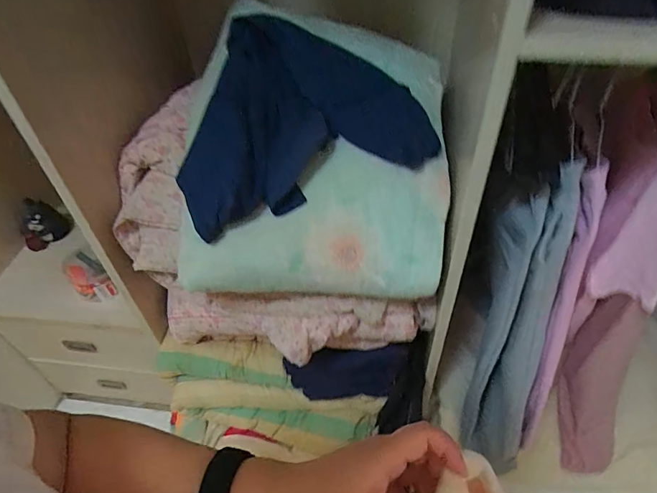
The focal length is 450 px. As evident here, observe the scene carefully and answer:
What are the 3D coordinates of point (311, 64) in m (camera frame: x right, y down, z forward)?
(-0.024, -0.258, 0.638)

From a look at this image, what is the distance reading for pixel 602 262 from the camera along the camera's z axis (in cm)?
69.4

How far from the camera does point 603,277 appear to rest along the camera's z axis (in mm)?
698

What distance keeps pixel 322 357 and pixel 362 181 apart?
1.369 feet

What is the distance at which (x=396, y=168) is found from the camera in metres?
0.659

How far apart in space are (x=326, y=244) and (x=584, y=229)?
0.374 metres

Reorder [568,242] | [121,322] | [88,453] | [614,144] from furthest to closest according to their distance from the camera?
[121,322] → [614,144] → [568,242] → [88,453]

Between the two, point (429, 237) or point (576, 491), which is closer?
point (429, 237)

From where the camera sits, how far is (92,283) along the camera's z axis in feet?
3.133

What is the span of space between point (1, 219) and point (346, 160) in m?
0.886

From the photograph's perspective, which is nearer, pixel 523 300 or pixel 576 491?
pixel 523 300

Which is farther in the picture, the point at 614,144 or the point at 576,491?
the point at 576,491

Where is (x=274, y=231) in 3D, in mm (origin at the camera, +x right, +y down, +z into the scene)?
(-80, -22, 665)

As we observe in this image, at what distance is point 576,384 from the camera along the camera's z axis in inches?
35.45

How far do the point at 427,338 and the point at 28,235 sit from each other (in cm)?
94.8

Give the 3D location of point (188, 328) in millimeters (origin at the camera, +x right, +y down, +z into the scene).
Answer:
(-282, 165, 901)

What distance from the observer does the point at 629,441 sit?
102.2cm

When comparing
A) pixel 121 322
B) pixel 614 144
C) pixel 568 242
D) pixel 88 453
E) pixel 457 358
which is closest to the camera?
pixel 88 453

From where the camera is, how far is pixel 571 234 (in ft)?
2.095

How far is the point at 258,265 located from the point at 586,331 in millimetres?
628

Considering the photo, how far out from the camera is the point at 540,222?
637mm

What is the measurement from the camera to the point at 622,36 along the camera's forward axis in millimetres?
401

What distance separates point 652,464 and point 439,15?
3.546ft
